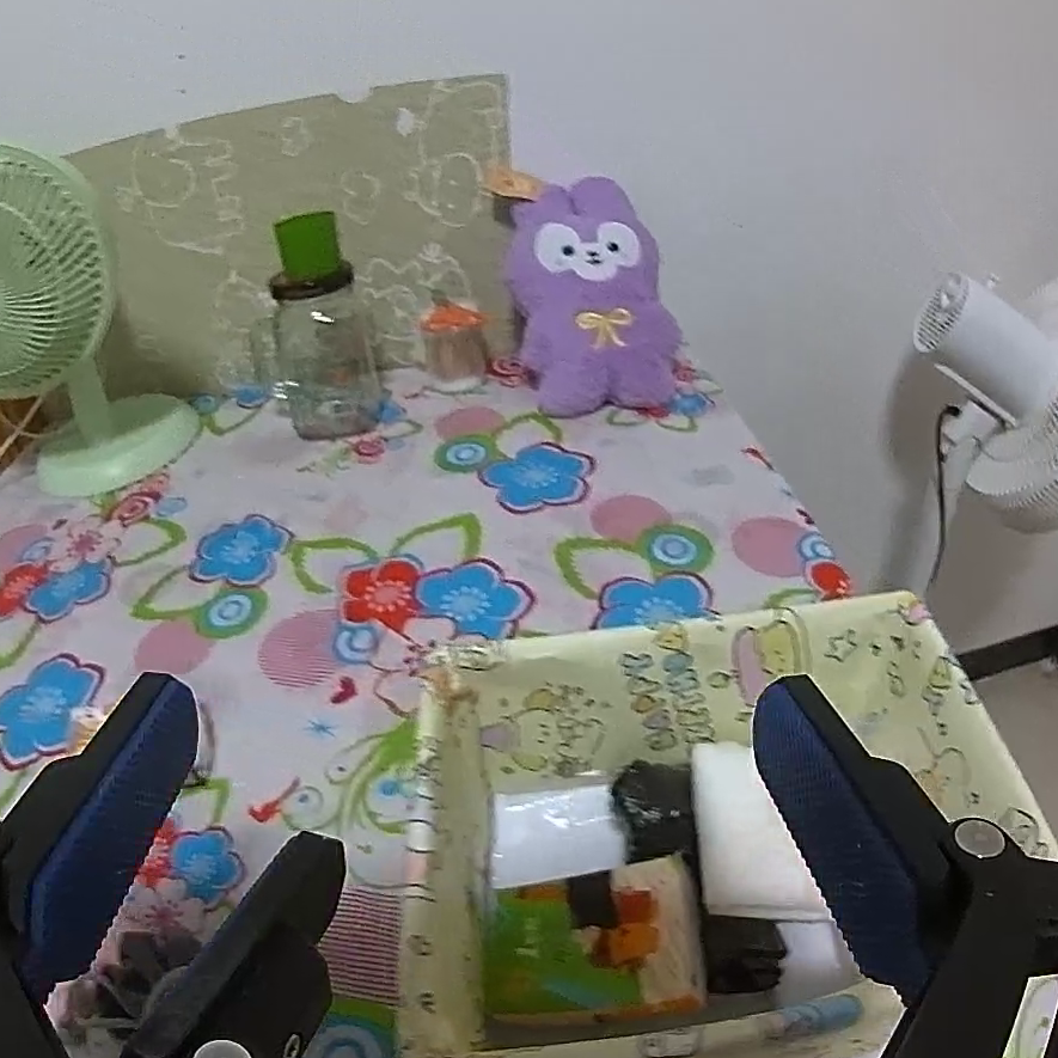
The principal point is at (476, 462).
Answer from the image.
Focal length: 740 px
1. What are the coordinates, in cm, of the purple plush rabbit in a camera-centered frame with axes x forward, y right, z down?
[60.1, 9.2, -18.4]
